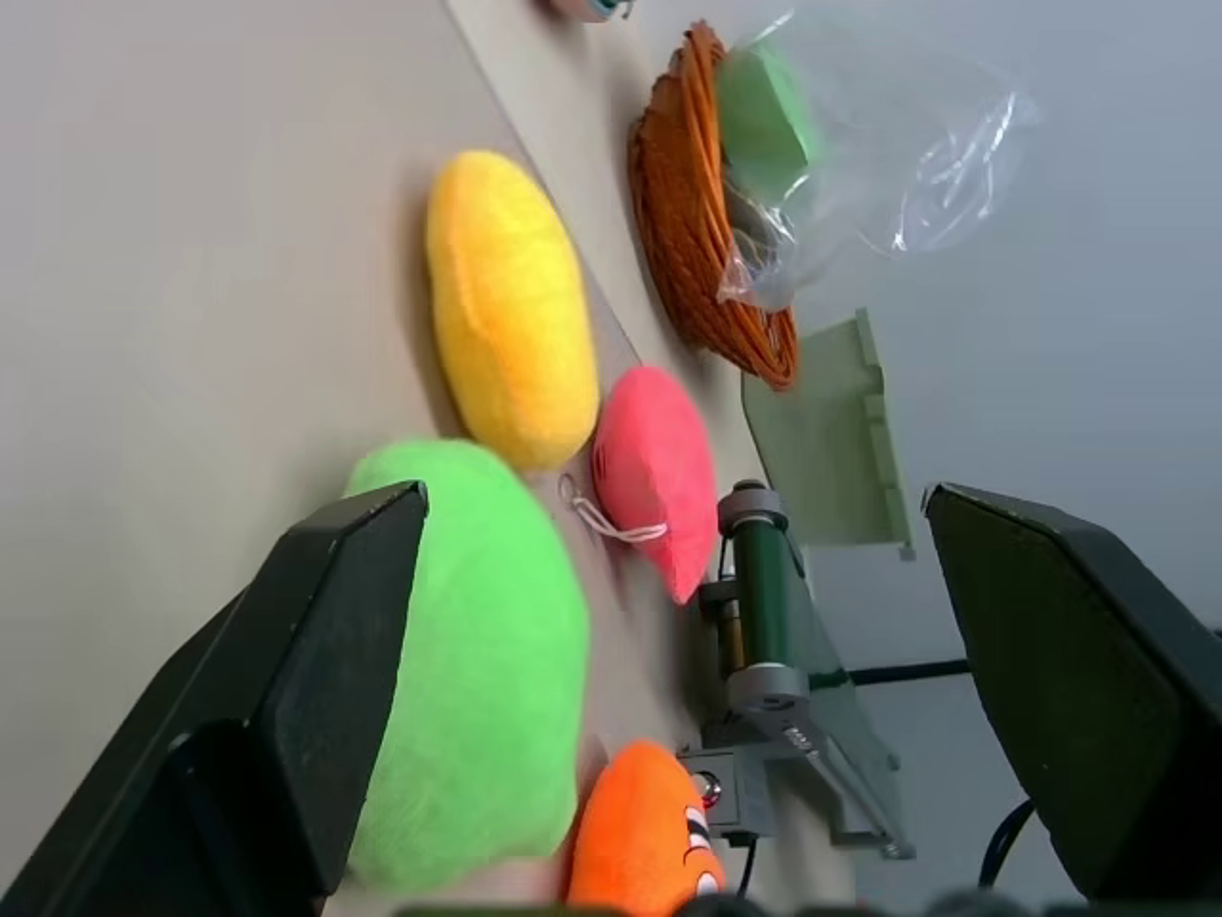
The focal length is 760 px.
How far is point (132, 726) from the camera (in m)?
0.06
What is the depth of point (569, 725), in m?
0.17
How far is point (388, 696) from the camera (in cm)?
8.7
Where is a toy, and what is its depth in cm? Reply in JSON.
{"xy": [472, 788], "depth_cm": 15.3}
